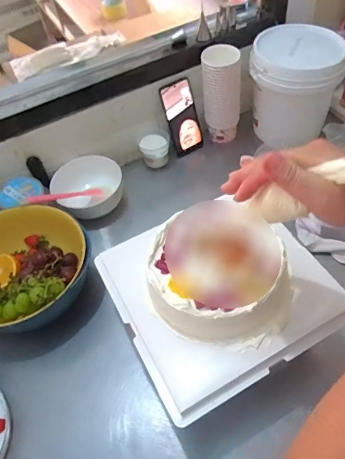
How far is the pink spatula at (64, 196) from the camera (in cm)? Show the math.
Opposite edges: (26, 200), (103, 191)
Physical span across the view ≈ 16.4 cm
Span in pixels = sqrt((103 - 26)^2 + (200 - 191)^2) = 78 px
Focal length ≈ 370 px
Depth = focal length * physical span / span in pixels = 370 * 16.4 / 78 = 77.8 cm
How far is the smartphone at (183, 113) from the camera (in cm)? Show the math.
Opposite edges: (172, 82), (192, 151)
Physical span across the view ≈ 17.1 cm
Span in pixels = sqrt((192 - 172)^2 + (151 - 82)^2) = 72 px
Depth = focal length * physical span / span in pixels = 370 * 17.1 / 72 = 87.9 cm
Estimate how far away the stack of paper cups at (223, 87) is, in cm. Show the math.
Opposite edges: (220, 44), (220, 143)
Physical span across the view ≈ 23.5 cm
Span in pixels = 143 - 44 = 99 px
Depth = focal length * physical span / span in pixels = 370 * 23.5 / 99 = 87.8 cm
